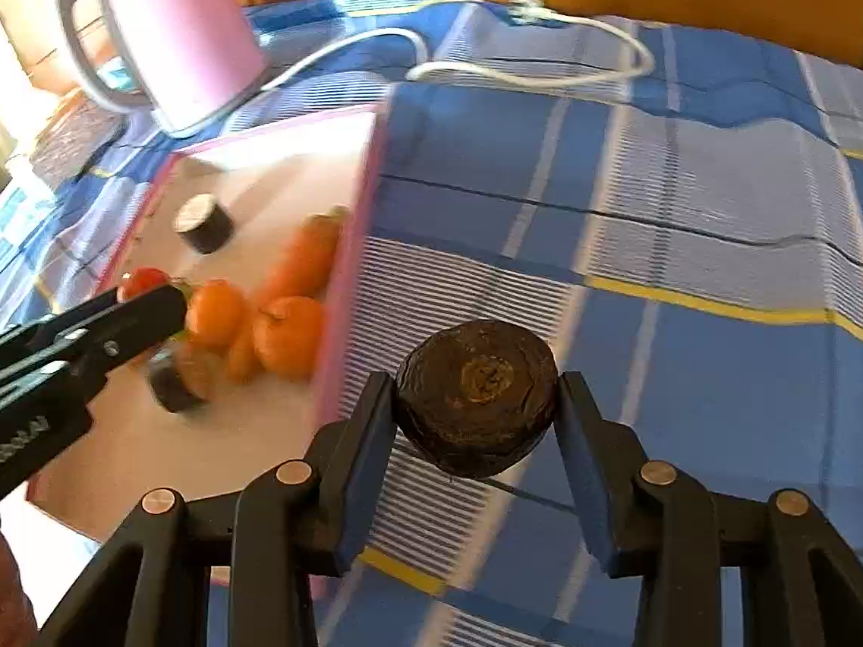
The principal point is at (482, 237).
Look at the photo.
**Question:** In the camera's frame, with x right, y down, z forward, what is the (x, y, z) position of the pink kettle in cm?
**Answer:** [-27.9, -21.8, 33.7]

